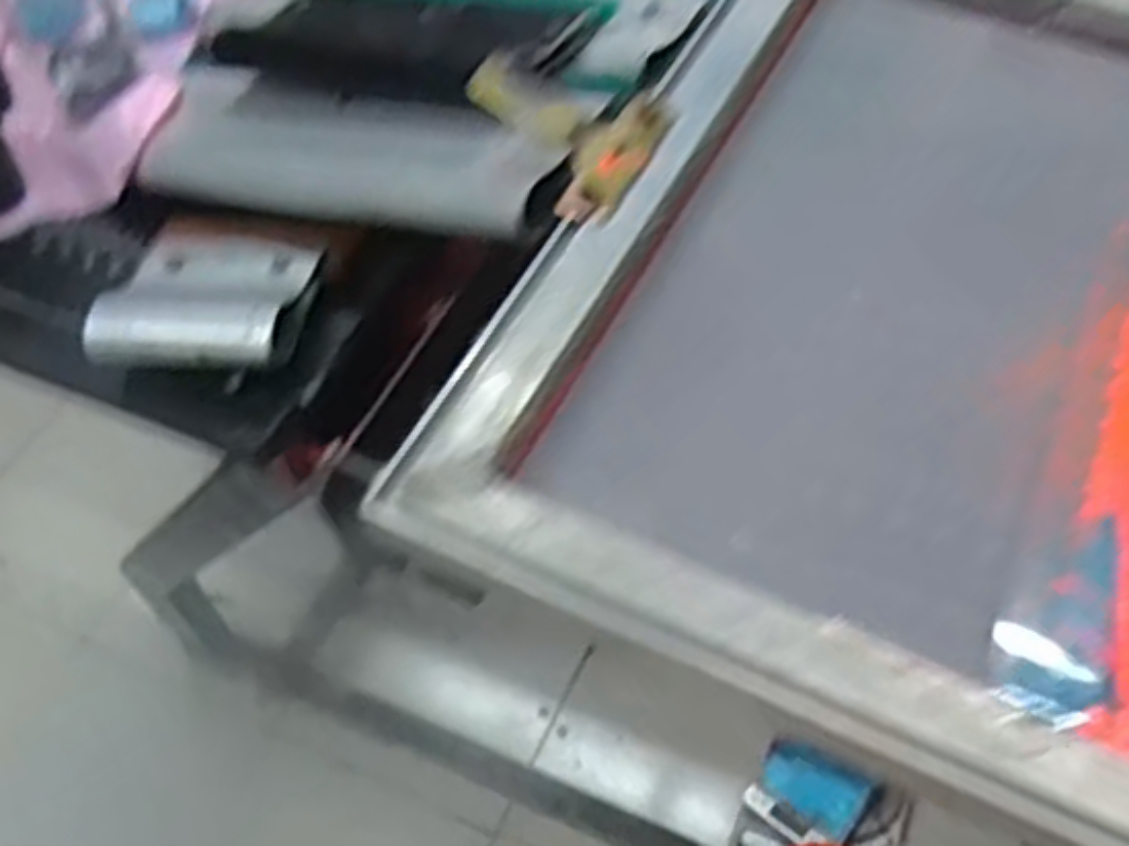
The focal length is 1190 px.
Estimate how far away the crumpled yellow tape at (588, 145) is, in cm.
57.2
